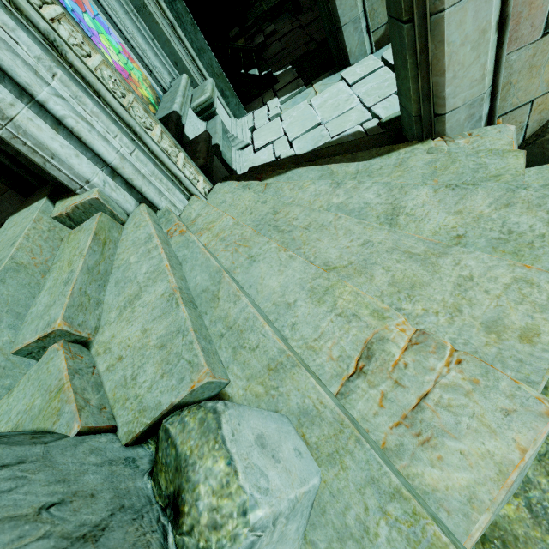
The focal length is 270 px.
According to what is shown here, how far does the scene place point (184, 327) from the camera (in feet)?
5.51

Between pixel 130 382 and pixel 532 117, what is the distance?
4.80 m

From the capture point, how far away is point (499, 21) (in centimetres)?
242

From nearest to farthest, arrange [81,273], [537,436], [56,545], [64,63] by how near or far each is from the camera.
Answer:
1. [56,545]
2. [537,436]
3. [81,273]
4. [64,63]

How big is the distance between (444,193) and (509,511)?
2.06 meters

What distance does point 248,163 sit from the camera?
228 inches

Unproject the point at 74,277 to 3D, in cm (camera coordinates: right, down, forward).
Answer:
(-157, 2, 216)

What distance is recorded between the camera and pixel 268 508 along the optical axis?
0.88 metres

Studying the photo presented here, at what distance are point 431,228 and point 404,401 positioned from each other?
136 cm

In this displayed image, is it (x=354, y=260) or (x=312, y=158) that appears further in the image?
(x=312, y=158)

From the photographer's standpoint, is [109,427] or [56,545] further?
[109,427]

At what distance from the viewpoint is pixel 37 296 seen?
2318 millimetres

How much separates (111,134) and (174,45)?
437 cm

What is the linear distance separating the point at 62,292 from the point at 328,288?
202cm

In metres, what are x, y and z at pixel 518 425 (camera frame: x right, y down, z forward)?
(0.98, 0.61, 1.10)

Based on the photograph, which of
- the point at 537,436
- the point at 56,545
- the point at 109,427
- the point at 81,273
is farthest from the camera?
the point at 81,273

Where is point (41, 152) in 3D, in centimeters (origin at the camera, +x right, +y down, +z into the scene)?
(-204, -107, 241)

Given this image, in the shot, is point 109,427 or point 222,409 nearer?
point 222,409

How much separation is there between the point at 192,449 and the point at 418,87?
3.67 metres

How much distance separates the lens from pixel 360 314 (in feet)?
5.48

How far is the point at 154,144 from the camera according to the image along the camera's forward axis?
10.0 ft

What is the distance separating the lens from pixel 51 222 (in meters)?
2.76

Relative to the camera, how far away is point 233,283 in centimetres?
200
